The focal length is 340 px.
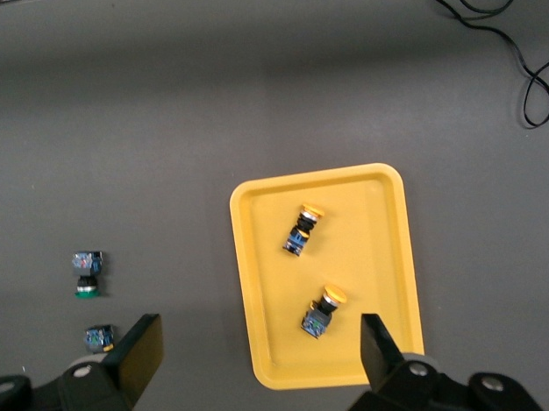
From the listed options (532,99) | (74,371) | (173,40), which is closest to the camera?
(74,371)

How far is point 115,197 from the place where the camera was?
1.955 ft

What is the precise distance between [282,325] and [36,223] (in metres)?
0.48

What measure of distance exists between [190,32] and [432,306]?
595mm

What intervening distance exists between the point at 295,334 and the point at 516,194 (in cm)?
40.7

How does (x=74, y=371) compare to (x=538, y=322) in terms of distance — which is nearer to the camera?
(x=74, y=371)

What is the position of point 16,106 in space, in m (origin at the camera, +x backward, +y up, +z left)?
(-0.615, 0.180, 0.469)

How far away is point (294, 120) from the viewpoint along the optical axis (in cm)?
54.8

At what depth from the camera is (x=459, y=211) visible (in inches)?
20.41

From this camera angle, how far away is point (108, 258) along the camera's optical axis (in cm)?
60.2

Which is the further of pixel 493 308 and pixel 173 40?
pixel 173 40

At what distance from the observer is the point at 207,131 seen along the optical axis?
568 mm

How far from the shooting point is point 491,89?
50.5 centimetres

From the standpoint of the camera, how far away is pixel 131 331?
0.13 m

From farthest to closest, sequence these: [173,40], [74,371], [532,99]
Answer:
1. [173,40]
2. [532,99]
3. [74,371]

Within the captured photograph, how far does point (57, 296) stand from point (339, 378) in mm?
519

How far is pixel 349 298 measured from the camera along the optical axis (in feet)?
1.79

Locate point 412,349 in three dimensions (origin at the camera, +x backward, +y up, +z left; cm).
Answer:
(-51.3, -22.0, -21.1)

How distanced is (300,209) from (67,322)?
0.47m

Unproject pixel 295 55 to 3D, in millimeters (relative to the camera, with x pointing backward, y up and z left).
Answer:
(-544, 241, -33)

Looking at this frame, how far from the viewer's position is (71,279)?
613 millimetres

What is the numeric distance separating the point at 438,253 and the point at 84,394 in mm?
531

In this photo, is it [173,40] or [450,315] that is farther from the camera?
[173,40]
